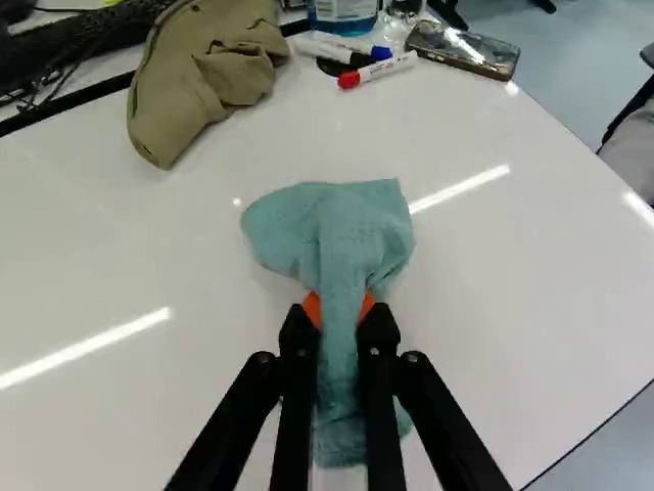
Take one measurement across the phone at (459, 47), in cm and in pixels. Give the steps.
Actual size ≈ 16.0 cm
Endpoints: (410, 33), (516, 64)
Size in pixels = √((516 - 410)² + (64 - 33)²) = 110 px
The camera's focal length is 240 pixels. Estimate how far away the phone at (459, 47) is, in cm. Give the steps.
Distance = focal length × actual size / size in pixels = 240 × 16.0 / 110 = 34.9 cm
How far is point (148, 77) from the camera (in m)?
0.327
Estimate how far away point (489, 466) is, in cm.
7.9
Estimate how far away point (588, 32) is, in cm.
176.6
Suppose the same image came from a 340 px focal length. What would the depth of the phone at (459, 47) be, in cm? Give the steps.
Distance = focal length × actual size / size in pixels = 340 × 16.0 / 110 = 49.5 cm
